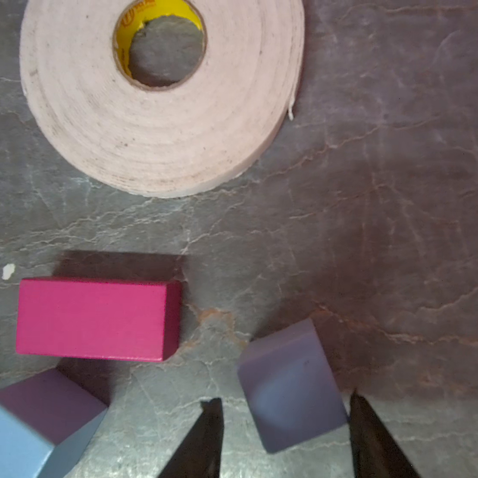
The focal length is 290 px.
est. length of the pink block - 2.5 inches
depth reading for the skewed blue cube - 3.8 inches
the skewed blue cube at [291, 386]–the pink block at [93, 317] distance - 3.2 inches
